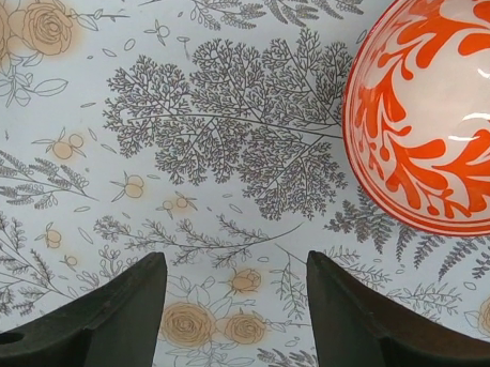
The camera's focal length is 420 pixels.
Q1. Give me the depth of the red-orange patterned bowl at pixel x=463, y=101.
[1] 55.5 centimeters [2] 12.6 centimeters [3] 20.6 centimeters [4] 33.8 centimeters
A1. 3

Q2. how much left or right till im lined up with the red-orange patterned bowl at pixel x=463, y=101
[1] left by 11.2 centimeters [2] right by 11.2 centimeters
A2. 2

